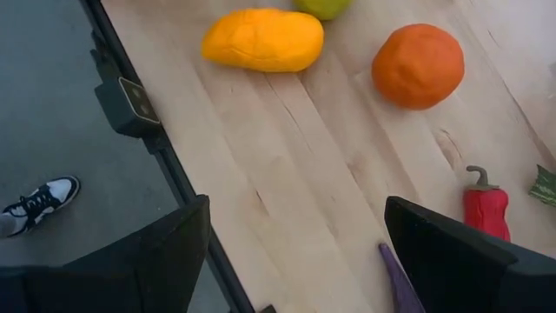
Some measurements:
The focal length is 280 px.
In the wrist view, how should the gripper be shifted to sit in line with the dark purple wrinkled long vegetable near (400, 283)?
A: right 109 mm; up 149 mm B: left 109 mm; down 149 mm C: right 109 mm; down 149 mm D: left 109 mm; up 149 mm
C: right 109 mm; down 149 mm
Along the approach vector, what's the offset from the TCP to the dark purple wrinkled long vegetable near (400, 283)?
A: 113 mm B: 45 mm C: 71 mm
A: 113 mm
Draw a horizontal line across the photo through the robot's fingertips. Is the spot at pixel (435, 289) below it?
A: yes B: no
A: yes
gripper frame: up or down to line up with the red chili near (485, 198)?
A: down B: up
A: down
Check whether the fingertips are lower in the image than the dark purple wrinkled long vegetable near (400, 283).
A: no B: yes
A: no
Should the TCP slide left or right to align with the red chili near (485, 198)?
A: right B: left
A: right
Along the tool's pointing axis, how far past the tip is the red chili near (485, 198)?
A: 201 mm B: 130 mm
B: 130 mm
